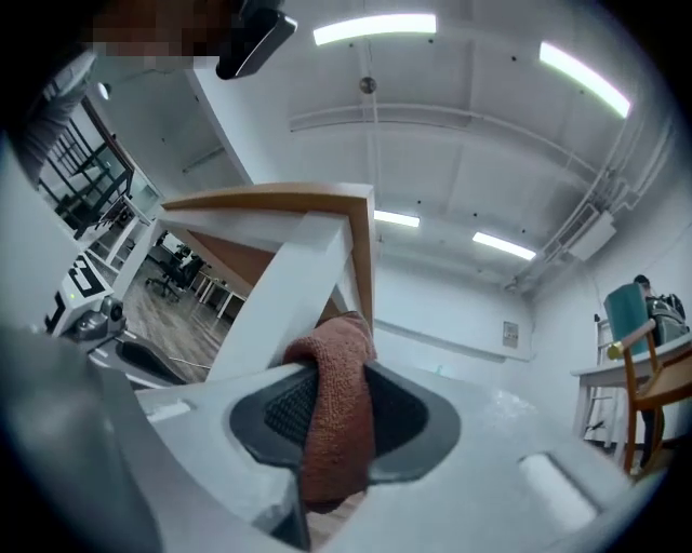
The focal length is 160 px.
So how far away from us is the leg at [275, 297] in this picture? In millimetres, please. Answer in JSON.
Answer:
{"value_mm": 124}
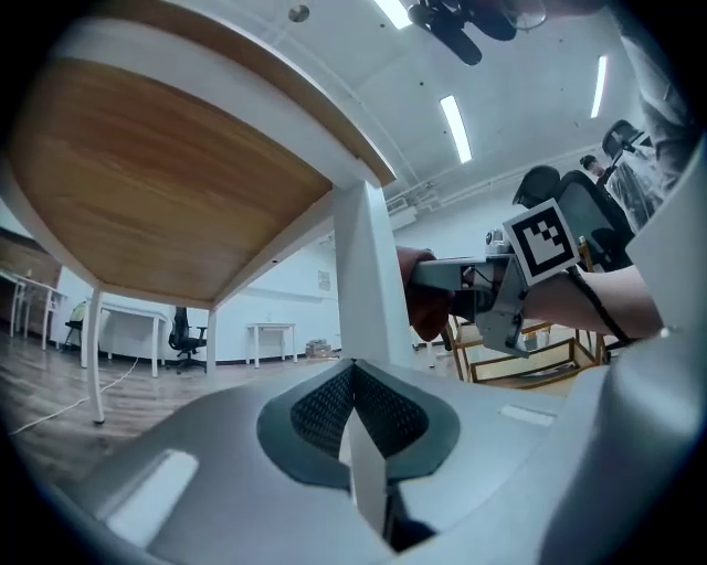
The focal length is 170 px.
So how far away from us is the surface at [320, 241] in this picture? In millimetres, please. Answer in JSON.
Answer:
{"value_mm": 4568}
